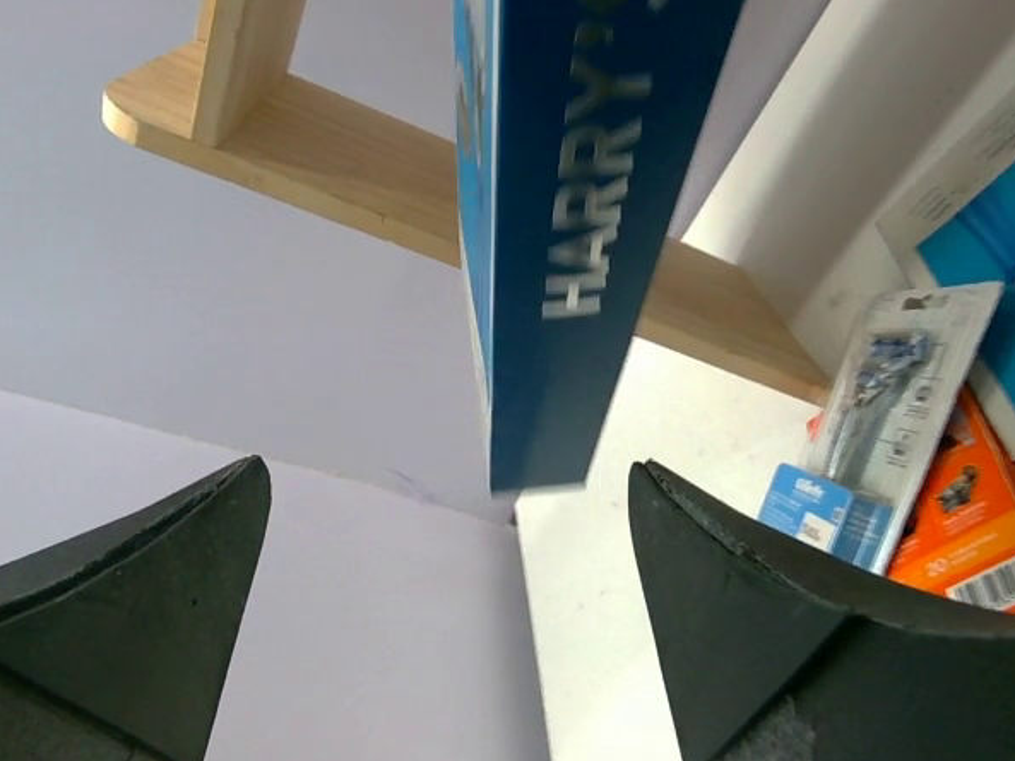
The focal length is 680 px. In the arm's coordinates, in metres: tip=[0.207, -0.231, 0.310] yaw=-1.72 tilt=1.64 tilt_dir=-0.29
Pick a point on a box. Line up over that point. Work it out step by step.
Box: at (586, 74)
Going straight down, the gripper lands: right of the image
Error right in the image ≈ 0.081 m (measured parallel to the ground, though from here the point appears left of the landing spot)
Error up in the image ≈ 0.012 m
Image right, in the arm's axes = (cos(yaw), sin(yaw)) = (cos(-1.72), sin(-1.72)) = (-0.149, -0.989)
Image up, in the arm's axes = (-sin(yaw), cos(yaw)) = (0.989, -0.149)
Move = error right * image right + error up * image up = 0.081 * (-0.149, -0.989) + 0.012 * (0.989, -0.149) = (0.000, -0.082) m
Target = tip + move = (0.207, -0.231) + (0.000, -0.082) = (0.207, -0.313) m
Length of the move = sqrt(0.000^2 + (-0.082)^2) = 0.082 m
Already lined up (within 0.02 m)? 0.082 >= 0.02, so no
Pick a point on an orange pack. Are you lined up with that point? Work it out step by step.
Orange pack: at (962, 546)
Going straight down, the gripper lands: right of the image
Error right in the image ≈ -0.027 m
Error up in the image ≈ 0.075 m
Image right, in the arm's axes = (cos(yaw), sin(yaw)) = (cos(-1.72), sin(-1.72)) = (-0.149, -0.989)
Image up, in the arm's axes = (-sin(yaw), cos(yaw)) = (0.989, -0.149)
Move = error right * image right + error up * image up = -0.027 * (-0.149, -0.989) + 0.075 * (0.989, -0.149) = (0.078, 0.016) m
Target = tip + move = (0.207, -0.231) + (0.078, 0.016) = (0.285, -0.215) m
Length of the move = sqrt(0.078^2 + 0.016^2) = 0.080 m
Lined up (within 0.02 m)? 0.080 >= 0.02, so no
